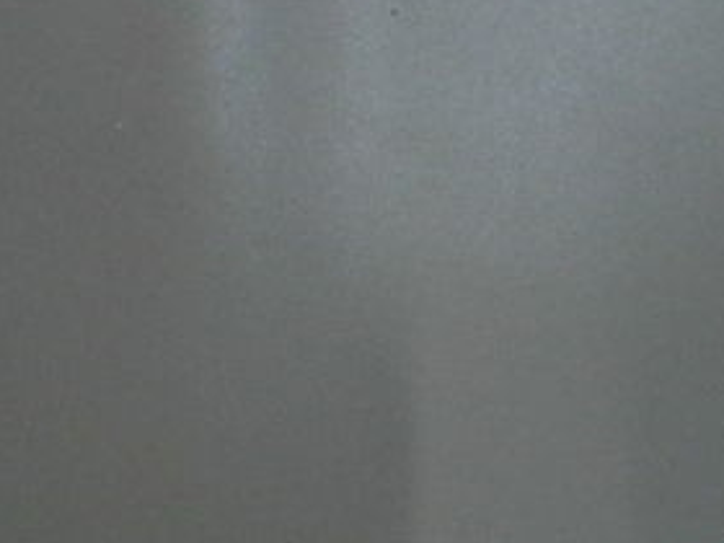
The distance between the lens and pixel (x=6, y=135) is 0.282 metres.
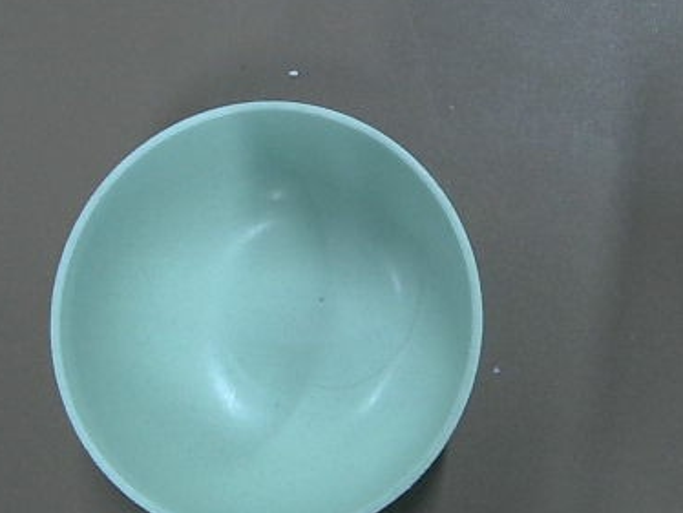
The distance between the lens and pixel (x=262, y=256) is 0.311 metres.
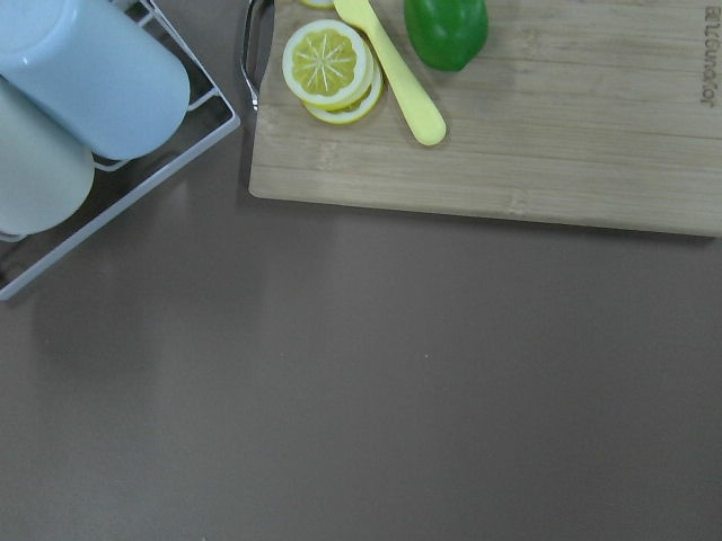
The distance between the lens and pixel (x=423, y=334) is 0.333 metres.
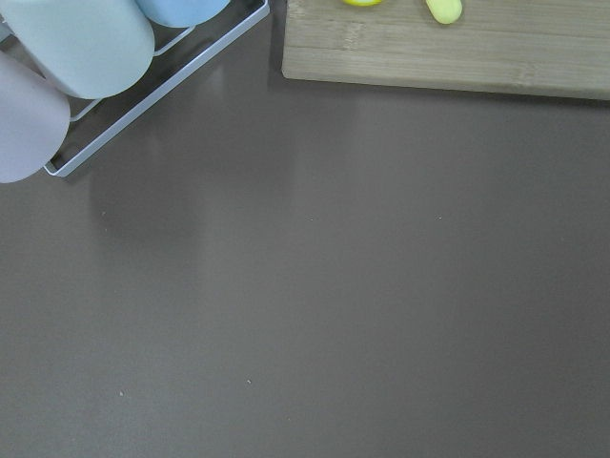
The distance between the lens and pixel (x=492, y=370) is 0.355 metres.
